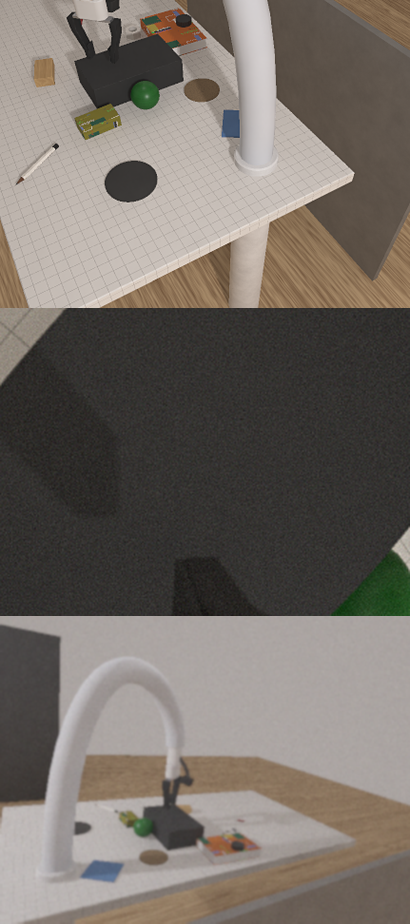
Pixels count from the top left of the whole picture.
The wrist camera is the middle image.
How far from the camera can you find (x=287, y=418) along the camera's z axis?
0.117m

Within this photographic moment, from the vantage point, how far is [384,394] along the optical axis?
12.3cm

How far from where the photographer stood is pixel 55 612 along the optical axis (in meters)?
0.113

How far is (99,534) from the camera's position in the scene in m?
0.111

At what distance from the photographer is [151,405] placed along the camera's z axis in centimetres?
10.8

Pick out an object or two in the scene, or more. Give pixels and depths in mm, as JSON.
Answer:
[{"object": "box", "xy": [210, 434], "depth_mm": 113}]

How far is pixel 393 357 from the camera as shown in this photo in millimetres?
122

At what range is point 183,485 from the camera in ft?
0.373

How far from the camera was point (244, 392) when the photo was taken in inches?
4.44
